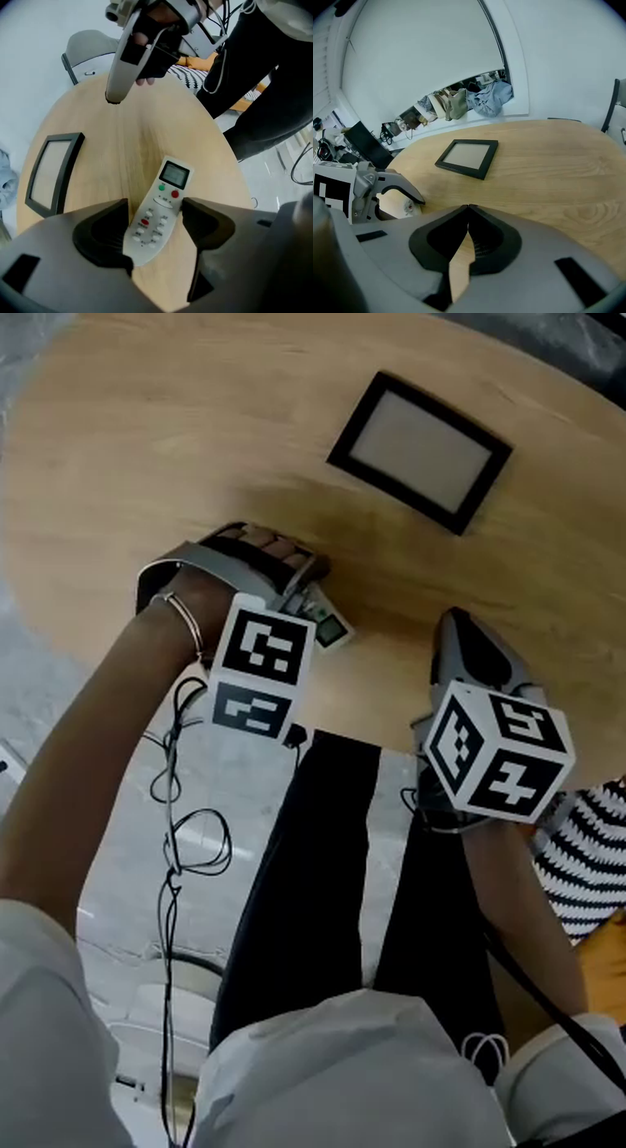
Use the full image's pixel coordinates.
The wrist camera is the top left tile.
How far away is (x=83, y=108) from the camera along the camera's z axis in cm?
18.9

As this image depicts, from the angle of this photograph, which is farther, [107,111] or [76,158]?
[107,111]

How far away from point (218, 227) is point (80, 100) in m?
0.386

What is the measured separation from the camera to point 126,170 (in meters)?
0.124

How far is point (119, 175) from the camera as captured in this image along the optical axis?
12.0 cm

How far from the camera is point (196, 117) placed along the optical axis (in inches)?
6.93

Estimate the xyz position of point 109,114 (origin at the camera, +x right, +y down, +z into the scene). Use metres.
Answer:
(-0.100, -0.089, 0.175)

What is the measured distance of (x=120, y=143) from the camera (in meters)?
0.143

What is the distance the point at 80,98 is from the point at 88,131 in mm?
189

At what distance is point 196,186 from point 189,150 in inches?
2.19

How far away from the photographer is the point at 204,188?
11.3 centimetres

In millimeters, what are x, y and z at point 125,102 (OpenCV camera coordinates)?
(-73, -127, 194)

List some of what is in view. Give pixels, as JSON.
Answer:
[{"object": "white remote control", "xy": [160, 210]}]

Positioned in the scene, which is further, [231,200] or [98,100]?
[98,100]

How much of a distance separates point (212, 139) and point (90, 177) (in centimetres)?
20.9

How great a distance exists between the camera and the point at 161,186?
101 mm

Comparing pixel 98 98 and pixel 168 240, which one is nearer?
pixel 168 240

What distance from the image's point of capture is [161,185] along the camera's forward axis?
0.102 m
